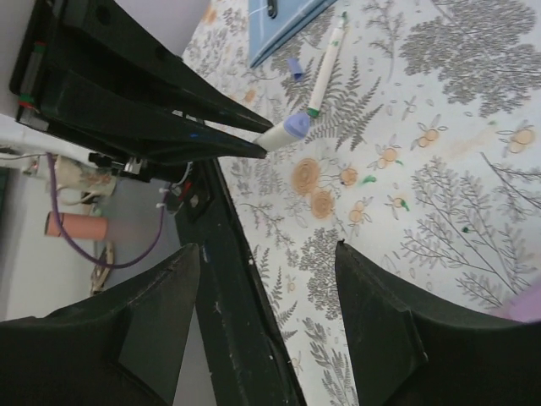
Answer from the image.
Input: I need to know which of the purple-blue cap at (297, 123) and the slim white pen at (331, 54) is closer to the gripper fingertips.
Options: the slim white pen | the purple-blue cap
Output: the purple-blue cap
